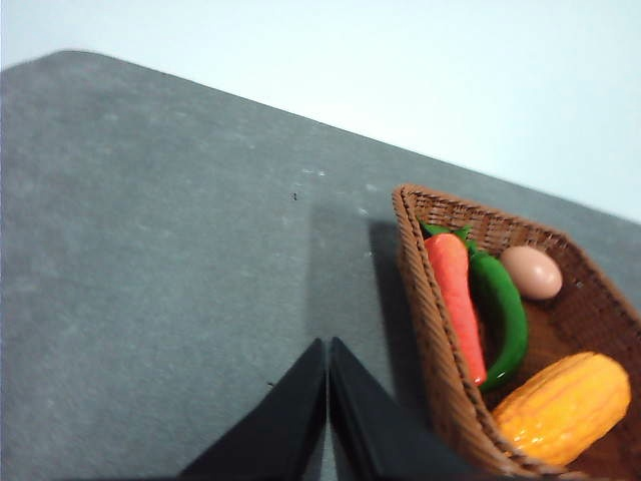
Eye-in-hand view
fingertip-to-basket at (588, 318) lateral offset (centimetres): right: 22.0
jaw tips to the basket forward along the approach axis (centimetres): 23.6
